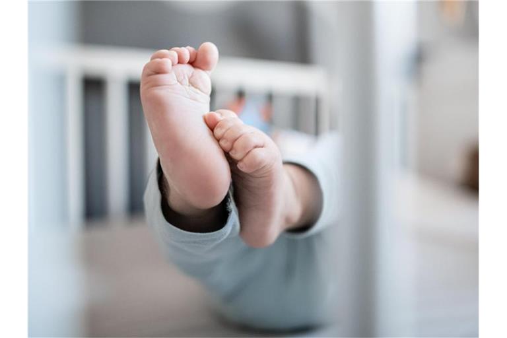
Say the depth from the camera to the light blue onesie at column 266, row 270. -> It's 0.550 metres away.
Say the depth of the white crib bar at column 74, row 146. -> It's 1.000 metres away.
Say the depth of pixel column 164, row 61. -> It's 0.414 metres away.
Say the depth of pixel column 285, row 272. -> It's 0.553 metres away.
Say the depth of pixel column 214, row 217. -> It's 0.432 metres away.
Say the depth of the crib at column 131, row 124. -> It's 1.051 metres away.
